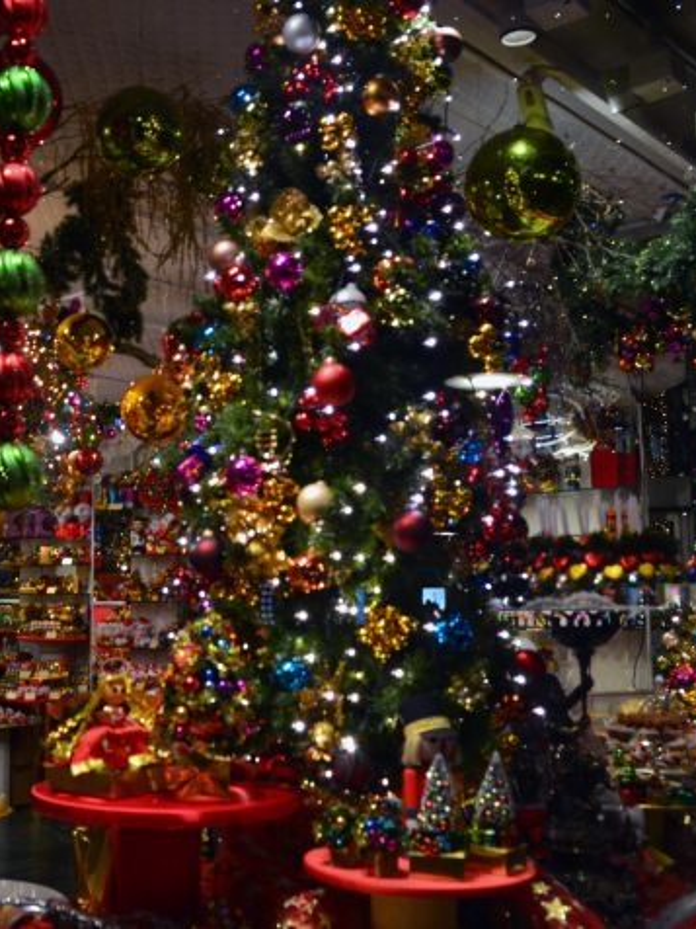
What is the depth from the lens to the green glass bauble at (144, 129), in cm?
297.5
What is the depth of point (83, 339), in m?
3.488
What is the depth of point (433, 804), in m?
2.732
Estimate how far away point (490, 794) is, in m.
2.826
